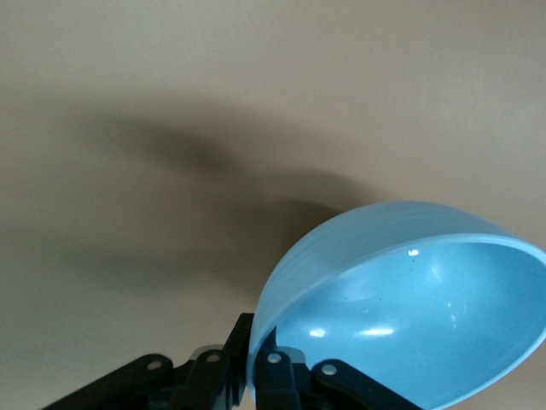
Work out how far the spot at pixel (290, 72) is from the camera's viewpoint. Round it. 0.22 m
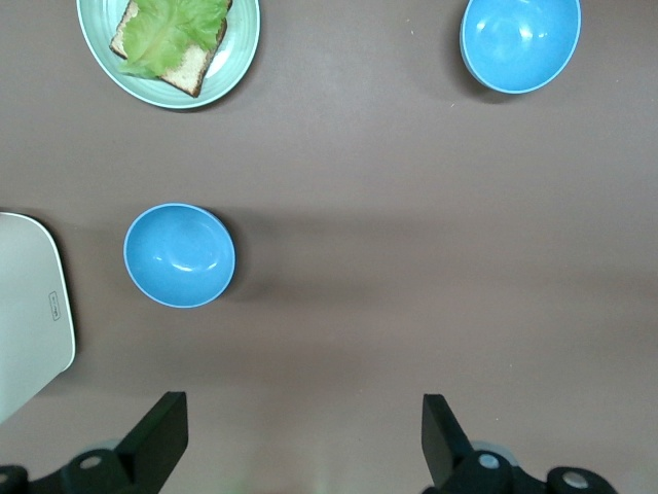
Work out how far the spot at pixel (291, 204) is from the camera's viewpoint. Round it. 0.53 m
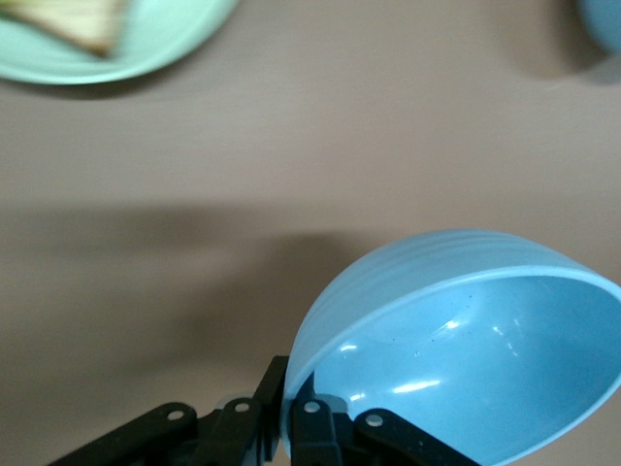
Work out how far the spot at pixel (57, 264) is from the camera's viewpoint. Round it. 0.23 m
